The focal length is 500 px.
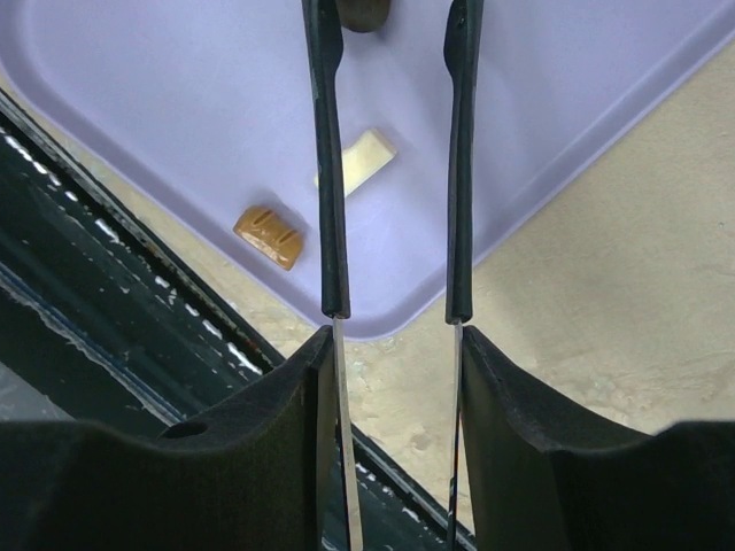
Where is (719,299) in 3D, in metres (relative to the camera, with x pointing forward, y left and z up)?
(0.246, -0.184, -0.012)

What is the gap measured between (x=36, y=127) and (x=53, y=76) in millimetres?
28

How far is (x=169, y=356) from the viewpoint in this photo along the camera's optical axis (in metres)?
0.286

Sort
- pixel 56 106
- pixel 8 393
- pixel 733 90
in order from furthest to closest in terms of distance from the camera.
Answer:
pixel 8 393 → pixel 56 106 → pixel 733 90

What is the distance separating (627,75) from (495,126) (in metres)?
0.058

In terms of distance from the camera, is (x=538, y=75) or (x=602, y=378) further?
(x=602, y=378)

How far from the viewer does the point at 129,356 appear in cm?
28.6

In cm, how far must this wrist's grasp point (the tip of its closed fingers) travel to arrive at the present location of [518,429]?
7.9

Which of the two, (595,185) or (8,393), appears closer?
(595,185)

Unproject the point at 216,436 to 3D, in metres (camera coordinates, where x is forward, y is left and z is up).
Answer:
(0.070, 0.021, -0.022)

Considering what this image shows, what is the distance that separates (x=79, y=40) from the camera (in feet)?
0.715

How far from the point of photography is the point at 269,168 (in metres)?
0.235

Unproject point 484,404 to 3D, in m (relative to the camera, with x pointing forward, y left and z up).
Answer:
(0.097, -0.023, -0.025)

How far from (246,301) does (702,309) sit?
24.2 centimetres

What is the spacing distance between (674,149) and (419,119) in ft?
0.384

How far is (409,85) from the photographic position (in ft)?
0.701

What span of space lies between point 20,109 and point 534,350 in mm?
277

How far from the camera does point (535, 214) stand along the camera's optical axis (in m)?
0.236

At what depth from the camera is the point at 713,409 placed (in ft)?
0.907

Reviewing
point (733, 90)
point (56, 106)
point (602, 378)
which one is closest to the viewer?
point (733, 90)

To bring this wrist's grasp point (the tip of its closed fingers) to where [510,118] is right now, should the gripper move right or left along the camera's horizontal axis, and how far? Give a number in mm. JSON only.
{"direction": "right", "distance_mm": 53}

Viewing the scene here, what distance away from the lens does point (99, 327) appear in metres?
0.280

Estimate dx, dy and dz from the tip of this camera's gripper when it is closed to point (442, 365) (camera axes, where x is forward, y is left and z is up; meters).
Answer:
(0.130, -0.033, -0.033)

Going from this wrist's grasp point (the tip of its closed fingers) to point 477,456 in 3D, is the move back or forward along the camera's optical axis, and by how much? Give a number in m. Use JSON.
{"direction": "back", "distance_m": 0.043}

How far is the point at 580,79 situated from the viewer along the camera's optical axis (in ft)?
0.674

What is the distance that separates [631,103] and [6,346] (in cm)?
33.9
